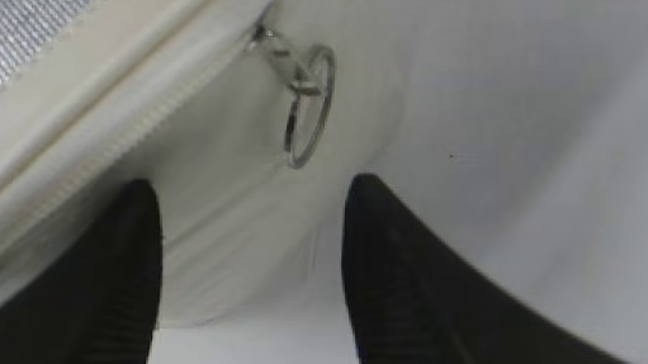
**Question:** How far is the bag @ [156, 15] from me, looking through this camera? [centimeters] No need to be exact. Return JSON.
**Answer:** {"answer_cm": 10}

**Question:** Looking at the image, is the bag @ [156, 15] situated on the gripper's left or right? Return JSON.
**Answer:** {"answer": "left"}

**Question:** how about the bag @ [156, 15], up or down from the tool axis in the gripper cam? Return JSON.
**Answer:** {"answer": "up"}

